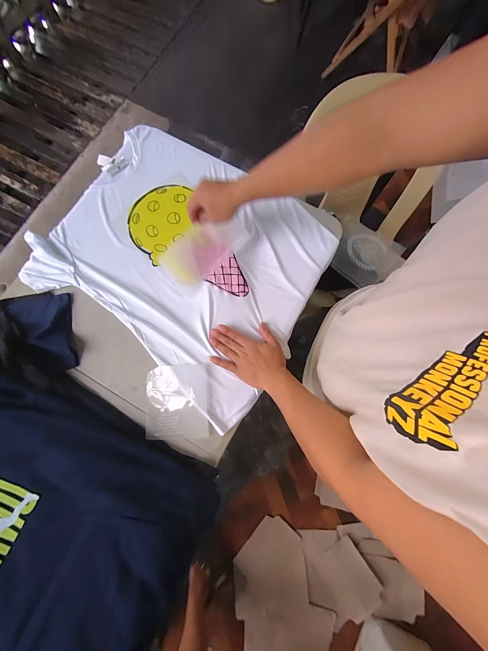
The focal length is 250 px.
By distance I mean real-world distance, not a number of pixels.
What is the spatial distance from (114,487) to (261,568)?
110.4 centimetres

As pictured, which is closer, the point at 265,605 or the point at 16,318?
the point at 16,318

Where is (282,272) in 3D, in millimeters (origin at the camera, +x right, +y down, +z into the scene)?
(90, -125, 581)

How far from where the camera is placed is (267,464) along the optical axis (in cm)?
124.5

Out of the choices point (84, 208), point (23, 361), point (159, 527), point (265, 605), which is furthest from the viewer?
point (265, 605)

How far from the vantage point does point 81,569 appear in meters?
0.421

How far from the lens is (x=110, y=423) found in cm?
48.5

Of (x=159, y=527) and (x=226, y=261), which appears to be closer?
(x=159, y=527)

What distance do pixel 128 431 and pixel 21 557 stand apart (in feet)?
0.878

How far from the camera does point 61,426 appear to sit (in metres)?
0.462

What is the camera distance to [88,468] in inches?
17.55

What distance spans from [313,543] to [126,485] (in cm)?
117.3

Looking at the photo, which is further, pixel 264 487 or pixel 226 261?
pixel 264 487

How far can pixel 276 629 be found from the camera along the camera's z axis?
109.0cm

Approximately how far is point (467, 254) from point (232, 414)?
443 millimetres

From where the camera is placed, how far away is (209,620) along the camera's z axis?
3.938 ft

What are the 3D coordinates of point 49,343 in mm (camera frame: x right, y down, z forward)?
(-402, 38, 509)

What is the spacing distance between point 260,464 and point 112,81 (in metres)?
2.788

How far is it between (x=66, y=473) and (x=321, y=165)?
0.656 metres

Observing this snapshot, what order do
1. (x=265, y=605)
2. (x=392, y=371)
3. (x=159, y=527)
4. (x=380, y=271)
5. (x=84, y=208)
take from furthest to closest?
1. (x=265, y=605)
2. (x=380, y=271)
3. (x=84, y=208)
4. (x=159, y=527)
5. (x=392, y=371)

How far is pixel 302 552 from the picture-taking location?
3.793 ft

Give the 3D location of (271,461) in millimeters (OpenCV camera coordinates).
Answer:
(139, 691, 1248)

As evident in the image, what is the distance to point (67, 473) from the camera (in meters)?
0.449
